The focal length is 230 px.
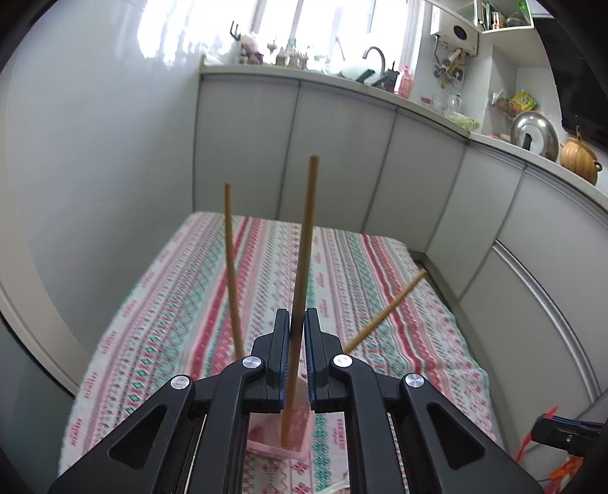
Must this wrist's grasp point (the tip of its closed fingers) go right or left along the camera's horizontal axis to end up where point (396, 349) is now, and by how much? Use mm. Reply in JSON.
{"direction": "right", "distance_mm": 159}

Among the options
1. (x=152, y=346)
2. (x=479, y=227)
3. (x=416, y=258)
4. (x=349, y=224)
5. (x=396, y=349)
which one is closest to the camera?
(x=152, y=346)

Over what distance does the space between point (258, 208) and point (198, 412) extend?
0.999 metres

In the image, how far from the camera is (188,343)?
272mm

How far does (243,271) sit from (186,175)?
0.667 meters

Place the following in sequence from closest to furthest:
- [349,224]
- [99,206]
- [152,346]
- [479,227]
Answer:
1. [152,346]
2. [99,206]
3. [479,227]
4. [349,224]

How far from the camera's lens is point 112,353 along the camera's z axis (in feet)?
0.713

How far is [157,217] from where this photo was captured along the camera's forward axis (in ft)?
2.255

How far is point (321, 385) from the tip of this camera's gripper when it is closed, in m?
0.061

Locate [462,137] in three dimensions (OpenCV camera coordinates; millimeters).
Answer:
(773, -558, 782)

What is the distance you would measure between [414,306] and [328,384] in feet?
1.368

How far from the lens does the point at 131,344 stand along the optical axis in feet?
0.790

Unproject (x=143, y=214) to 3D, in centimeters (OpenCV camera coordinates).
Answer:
(-46.3, -12.6, 58.4)

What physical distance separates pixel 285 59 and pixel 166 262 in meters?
1.389

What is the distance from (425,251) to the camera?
1.149 metres

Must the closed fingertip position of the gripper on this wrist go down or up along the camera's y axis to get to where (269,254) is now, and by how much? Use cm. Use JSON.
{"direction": "up", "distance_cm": 3.9}

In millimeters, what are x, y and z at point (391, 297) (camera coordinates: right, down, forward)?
(185, 80, 430)

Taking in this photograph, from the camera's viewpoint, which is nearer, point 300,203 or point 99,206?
point 99,206

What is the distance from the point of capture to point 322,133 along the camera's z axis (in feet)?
2.712

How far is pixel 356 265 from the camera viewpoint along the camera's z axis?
0.501 metres

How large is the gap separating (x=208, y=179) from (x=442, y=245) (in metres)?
1.149

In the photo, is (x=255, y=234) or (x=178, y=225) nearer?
(x=255, y=234)

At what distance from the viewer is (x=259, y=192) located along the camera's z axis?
96.9cm

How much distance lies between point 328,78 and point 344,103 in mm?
125

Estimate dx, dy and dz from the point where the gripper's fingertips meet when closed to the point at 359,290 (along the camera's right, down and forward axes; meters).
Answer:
(0.120, 0.030, 0.304)

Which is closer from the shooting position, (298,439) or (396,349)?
(298,439)

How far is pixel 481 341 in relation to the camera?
0.646 m
